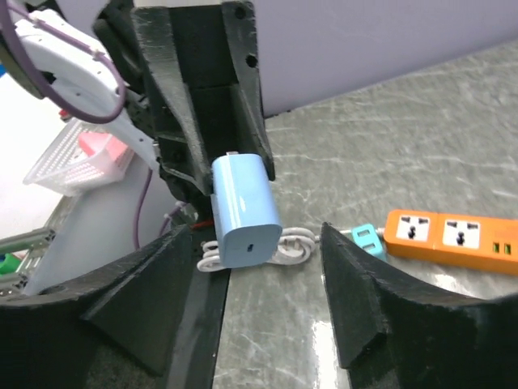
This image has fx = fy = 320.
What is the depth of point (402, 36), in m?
0.612
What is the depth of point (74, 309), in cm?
6.2
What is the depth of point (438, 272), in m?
0.362
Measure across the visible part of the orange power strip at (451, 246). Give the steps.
Physical size ≈ 5.8 cm
Endpoints: (449, 264), (456, 214)
Size in pixels = √((456 - 449)² + (264 - 214)²) = 50 px
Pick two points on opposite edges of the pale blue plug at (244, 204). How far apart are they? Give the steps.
Physical size ≈ 5.8 cm
Endpoints: (237, 153), (254, 265)
Size in pixels = √((254 - 237)² + (265 - 153)²) = 113 px
